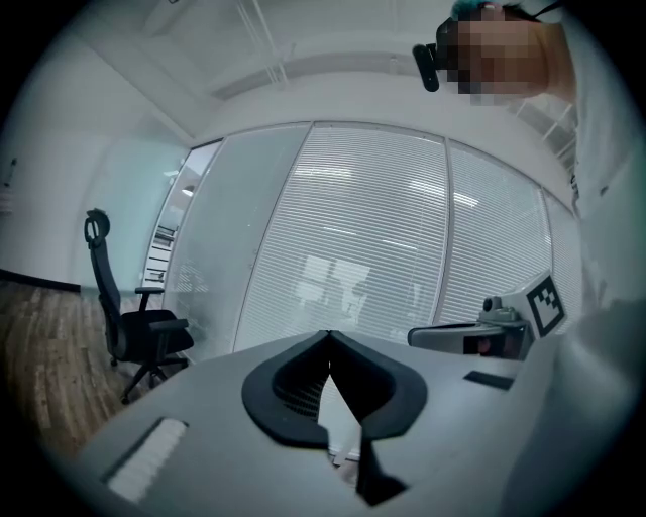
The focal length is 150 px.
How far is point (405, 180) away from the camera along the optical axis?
2.794 ft

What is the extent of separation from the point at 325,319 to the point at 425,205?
0.888m

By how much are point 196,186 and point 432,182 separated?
2.250 m

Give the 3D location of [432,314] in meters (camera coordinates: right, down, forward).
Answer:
(0.581, 0.309, 0.690)

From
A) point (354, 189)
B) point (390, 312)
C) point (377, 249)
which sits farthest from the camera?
point (354, 189)

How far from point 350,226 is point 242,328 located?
953mm

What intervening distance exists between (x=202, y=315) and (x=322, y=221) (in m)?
1.205

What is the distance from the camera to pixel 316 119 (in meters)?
1.107

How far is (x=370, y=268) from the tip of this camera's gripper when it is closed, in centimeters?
73.0

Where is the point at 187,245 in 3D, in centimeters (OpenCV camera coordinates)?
(-133.0, -10.9, 118.8)

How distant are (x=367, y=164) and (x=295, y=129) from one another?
809mm

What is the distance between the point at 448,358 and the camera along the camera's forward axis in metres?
0.053

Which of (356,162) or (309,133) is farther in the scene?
(309,133)

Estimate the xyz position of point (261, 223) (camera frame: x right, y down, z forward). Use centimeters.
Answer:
(-43.5, -23.4, 100.9)

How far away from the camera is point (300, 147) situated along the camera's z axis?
3.539 ft

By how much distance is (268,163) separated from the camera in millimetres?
1121

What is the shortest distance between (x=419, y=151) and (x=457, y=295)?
3.261 feet

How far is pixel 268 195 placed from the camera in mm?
1045

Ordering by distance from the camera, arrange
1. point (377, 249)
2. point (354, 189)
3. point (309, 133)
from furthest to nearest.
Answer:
point (309, 133) → point (354, 189) → point (377, 249)

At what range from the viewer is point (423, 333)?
141 mm

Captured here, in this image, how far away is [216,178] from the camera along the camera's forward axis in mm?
1267

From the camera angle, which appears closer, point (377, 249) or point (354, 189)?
point (377, 249)

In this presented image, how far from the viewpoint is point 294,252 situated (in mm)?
909

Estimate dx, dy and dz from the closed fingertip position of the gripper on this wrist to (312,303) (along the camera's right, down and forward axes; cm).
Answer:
(-7.3, 20.5, 71.6)

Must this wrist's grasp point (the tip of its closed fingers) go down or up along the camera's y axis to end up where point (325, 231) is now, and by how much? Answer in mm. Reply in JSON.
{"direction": "up", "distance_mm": 203}

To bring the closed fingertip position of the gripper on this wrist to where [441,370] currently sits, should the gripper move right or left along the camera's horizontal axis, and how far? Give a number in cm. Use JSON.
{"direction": "right", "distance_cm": 4.2}
